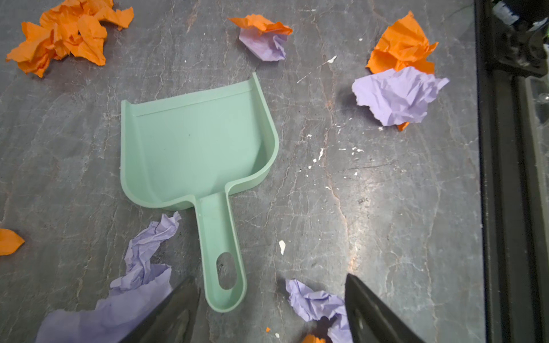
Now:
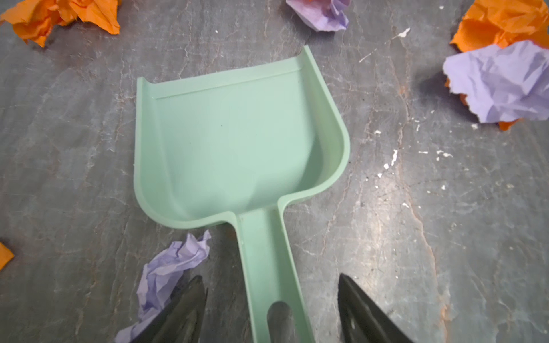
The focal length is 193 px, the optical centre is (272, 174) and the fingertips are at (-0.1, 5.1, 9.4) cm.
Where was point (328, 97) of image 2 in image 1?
[266, 111]
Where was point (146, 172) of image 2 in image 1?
[130, 171]
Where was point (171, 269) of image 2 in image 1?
[150, 239]
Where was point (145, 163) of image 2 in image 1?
[128, 165]
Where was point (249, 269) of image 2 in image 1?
[204, 233]
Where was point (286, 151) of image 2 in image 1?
[239, 151]
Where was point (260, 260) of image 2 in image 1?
[214, 227]
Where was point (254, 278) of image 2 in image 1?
[208, 239]
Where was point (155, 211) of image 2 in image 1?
[137, 197]
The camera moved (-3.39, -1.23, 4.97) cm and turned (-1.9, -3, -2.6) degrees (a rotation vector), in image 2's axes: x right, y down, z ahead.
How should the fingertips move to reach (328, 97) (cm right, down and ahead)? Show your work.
Match in image 1: (266, 111)
Lens distortion: small
With the camera's turn undone = (266, 111) rotated by (1.9, 3, 2.6) degrees = (279, 104)
Disparity in x = 279 - 328 = -49 px
Pixels from centre = 279 - 272 = 7 px
Depth = (focal length × move right - pixels from centre × move ahead) / disparity = (193 × (-3.39) - 7 × 4.97) / (-49) = (-654.27 - 34.79) / (-49) = -689.06 / (-49) = 14.1 cm
Right of the camera ≈ 4.1 cm
Down from the camera ≈ -5.3 cm
Offset = (right, down, depth) - fingertips = (4.1, -5.3, 14.1) - (-0.1, 5.1, 9.4) = (4.2, -10.4, 4.7) cm
Is that point where the fingertips would close? no
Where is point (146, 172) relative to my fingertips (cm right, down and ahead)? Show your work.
Match in image 1: (130, 171)
Lens distortion: small
With the camera's turn undone = (130, 171) rotated by (1.9, 3, 2.6) degrees = (145, 159)
Disparity in y = 159 - 172 = -13 px
Pixels from centre = 159 - 174 = -15 px
Depth = (focal length × move down - pixels from centre × move ahead) / disparity = (193 × (-1.23) - (-15) × 4.97) / (-13) = (-237.39 - (-74.55)) / (-13) = -162.84 / (-13) = 12.5 cm
Right of the camera = (x - centre x) × depth / focal length = (146 - 272) × 12.5 / 193 = -8.2 cm
Down from the camera = (y - centre y) × depth / focal length = (172 - 174) × 12.5 / 193 = -0.1 cm
Offset = (right, down, depth) - fingertips = (-8.2, -0.1, 12.5) - (-0.1, 5.1, 9.4) = (-8.1, -5.2, 3.1) cm
Is that point where the fingertips would close? no
